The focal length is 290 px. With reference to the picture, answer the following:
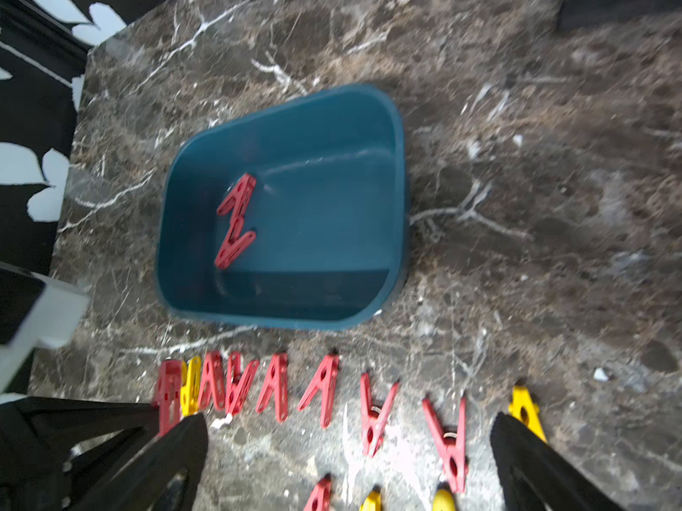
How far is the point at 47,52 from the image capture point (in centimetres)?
60.0

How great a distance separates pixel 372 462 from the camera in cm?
22.6

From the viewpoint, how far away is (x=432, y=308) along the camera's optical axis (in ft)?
0.734

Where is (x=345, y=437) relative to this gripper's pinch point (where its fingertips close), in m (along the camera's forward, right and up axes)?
(0.145, 0.001, -0.090)

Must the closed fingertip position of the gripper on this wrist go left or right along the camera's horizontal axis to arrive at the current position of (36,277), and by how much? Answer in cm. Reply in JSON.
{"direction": "left", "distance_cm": 15.2}

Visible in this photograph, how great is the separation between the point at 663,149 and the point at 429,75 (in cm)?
17.1

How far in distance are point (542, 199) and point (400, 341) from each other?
143 mm

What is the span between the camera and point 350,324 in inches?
7.11

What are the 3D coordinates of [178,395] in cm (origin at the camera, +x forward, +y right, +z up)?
(22.1, -12.4, -10.1)

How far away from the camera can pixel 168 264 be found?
0.288 m

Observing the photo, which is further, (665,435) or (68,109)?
(68,109)

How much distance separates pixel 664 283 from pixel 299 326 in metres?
0.225

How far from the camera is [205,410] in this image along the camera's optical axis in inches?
12.38

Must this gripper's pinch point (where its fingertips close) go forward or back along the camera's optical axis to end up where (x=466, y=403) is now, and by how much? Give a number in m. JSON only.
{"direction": "forward", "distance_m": 0.109}

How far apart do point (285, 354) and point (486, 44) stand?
0.306m

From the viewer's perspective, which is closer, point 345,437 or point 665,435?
point 665,435

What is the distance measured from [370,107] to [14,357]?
0.244 meters

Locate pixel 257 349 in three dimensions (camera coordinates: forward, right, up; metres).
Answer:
(0.295, -0.085, -0.090)

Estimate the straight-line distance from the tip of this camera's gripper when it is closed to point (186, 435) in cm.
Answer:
4.9

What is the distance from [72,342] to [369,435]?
51.0 centimetres

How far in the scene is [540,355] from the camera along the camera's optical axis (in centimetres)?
18.7

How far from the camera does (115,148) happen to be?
0.494 metres

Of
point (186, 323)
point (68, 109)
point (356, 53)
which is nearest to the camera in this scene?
point (356, 53)

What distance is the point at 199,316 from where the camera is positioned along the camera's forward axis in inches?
9.63

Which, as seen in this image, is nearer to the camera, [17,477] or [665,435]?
[17,477]

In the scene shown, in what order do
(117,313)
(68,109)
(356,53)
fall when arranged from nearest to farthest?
(356,53) → (117,313) → (68,109)

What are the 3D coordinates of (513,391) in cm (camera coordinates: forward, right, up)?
(18.3, 11.3, -8.3)
